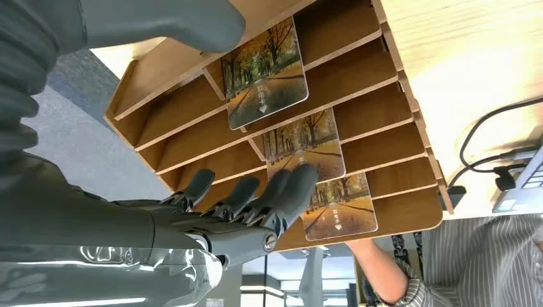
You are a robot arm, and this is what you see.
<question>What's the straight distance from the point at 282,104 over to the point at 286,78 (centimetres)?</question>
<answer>My estimate is 1.2 cm.</answer>
